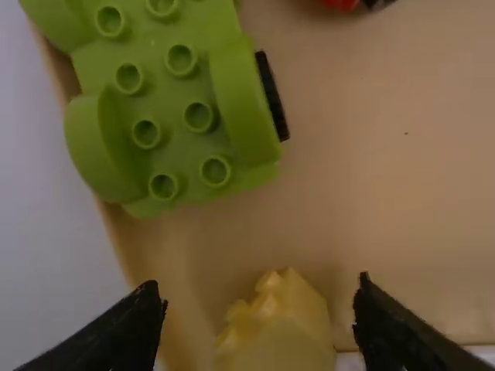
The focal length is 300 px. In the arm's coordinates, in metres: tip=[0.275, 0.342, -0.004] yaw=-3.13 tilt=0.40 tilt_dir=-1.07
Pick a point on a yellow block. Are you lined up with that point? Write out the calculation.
Yellow block: pixel (285, 328)
Going straight down, the gripper lands at: (260, 286)
Gap right in the picture ≈ 0.010 m
Gap up in the picture ≈ -0.007 m
Picture right, in the arm's axes = (cos(yaw), sin(yaw)) = (cos(-3.13), sin(-3.13)) = (-1.000, -0.012)
Picture up, in the arm's axes = (-sin(yaw), cos(yaw)) = (0.012, -1.000)
Move = gap right · picture right + gap up · picture up = 0.010 · (-1.000, -0.012) + (-0.007) · (0.012, -1.000) = (-0.010, 0.007) m
Target = tip + move = (0.275, 0.342) + (-0.010, 0.007) = (0.265, 0.349) m
Length of the move = √((-0.010)² + 0.007²) = 0.012 m
Lined up (within 0.02 m)? 0.012 < 0.02, so yes
